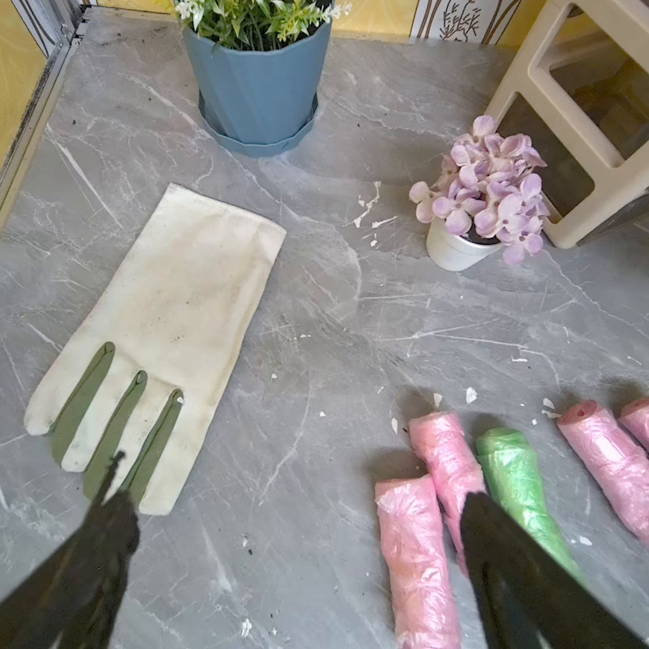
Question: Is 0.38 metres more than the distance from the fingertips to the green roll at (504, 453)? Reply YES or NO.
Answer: YES

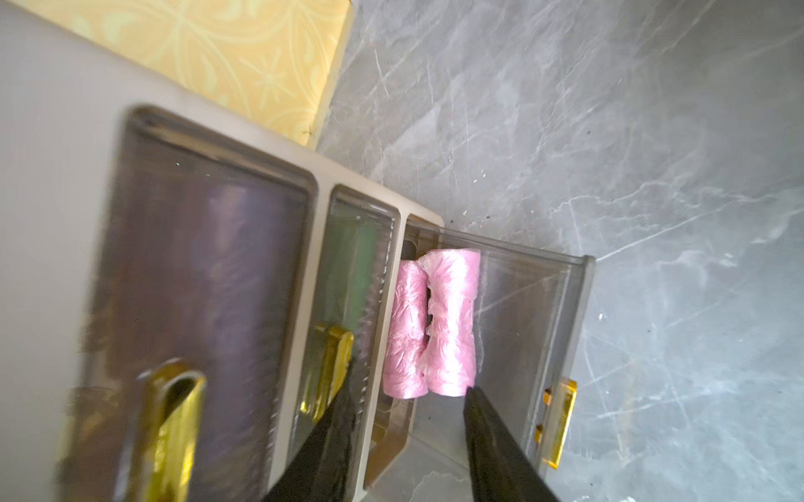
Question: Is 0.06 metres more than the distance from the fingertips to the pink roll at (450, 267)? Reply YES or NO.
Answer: NO

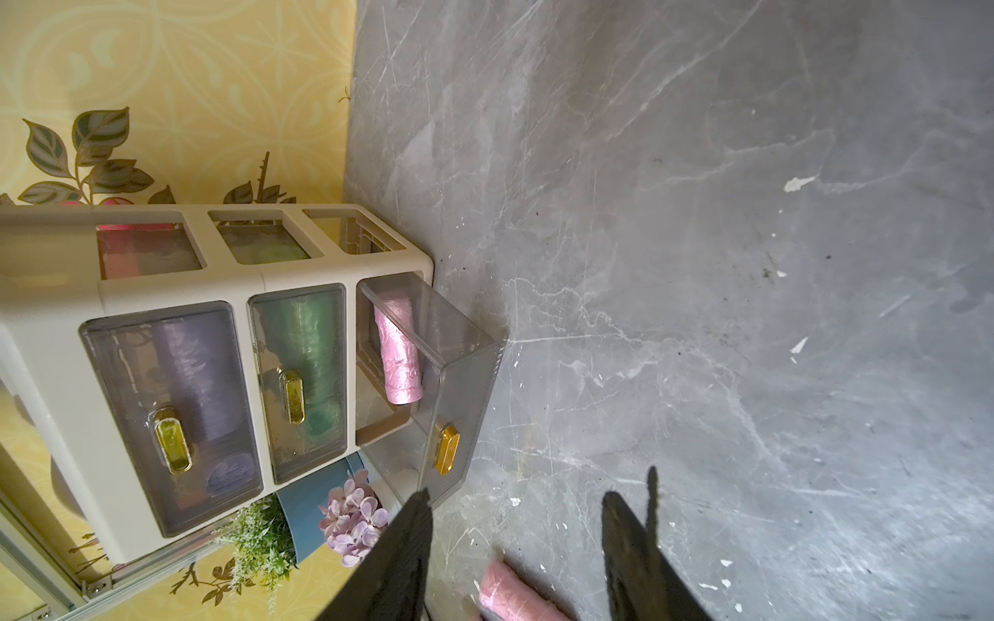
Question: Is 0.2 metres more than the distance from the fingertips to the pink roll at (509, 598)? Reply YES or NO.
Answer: NO

